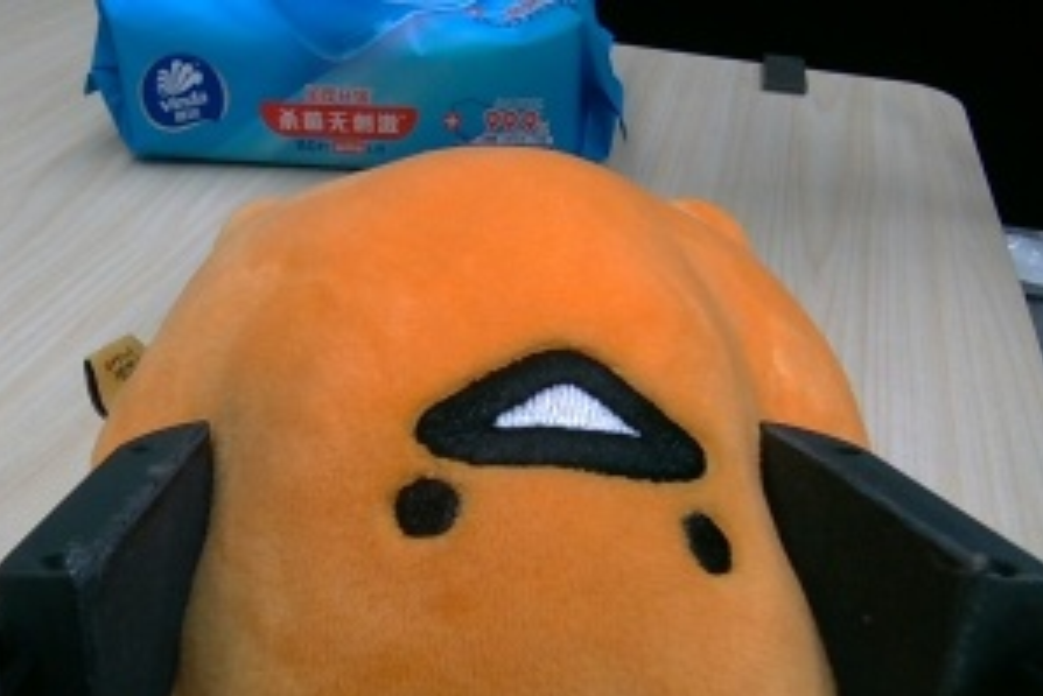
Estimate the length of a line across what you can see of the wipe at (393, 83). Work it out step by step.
Actual size ~ 20.6 cm
Opposite edges: (89, 83), (617, 83)
Apparent size = 617 - 89 = 528 px
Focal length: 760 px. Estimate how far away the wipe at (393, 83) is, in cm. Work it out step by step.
Distance = focal length * actual size / apparent size = 760 * 20.6 / 528 = 29.7 cm
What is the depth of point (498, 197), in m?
0.09
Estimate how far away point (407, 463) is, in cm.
7.7
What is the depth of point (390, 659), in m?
0.07
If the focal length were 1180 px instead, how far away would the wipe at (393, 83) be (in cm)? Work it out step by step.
Distance = focal length * actual size / apparent size = 1180 * 20.6 / 528 = 46.0 cm
